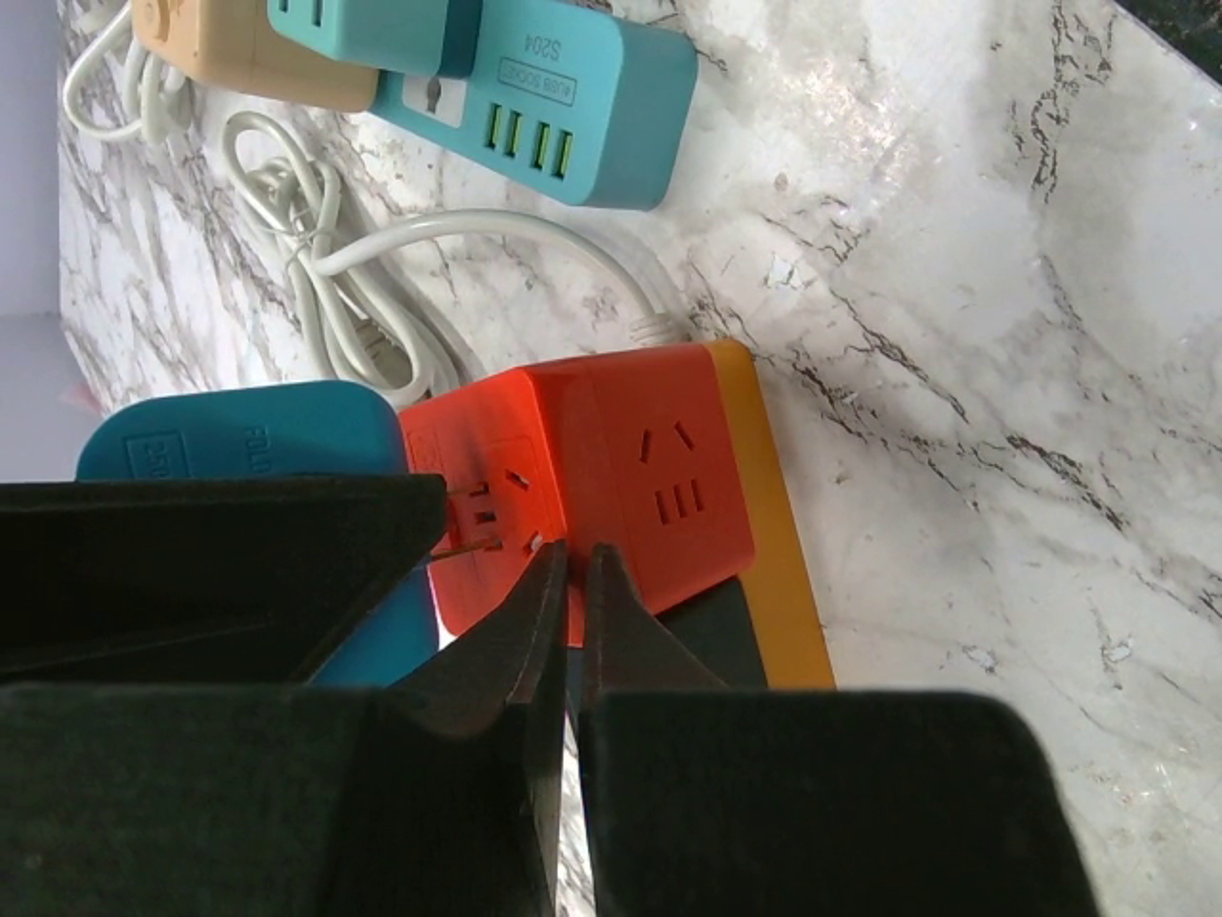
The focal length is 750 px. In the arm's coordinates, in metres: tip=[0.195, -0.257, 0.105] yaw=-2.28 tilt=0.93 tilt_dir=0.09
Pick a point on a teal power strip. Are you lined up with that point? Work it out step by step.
Teal power strip: pixel (405, 37)
Spot straight below the gripper: (668, 528)
Gap right in the picture ≈ -0.098 m
Gap up in the picture ≈ 0.116 m
Picture right, in the arm's axes = (cos(yaw), sin(yaw)) = (cos(-2.28), sin(-2.28)) = (-0.651, -0.759)
Picture up, in the arm's axes = (-sin(yaw), cos(yaw)) = (0.759, -0.651)
Move = gap right × picture right + gap up × picture up = -0.098 × (-0.651, -0.759) + 0.116 × (0.759, -0.651) = (0.152, -0.001) m
Goal = tip + move = (0.195, -0.257) + (0.152, -0.001) = (0.347, -0.258) m
Distance to move = √(0.152² + (-0.001)²) = 0.152 m
Lined up (within 0.02 m)? 0.152 ≥ 0.02, so no
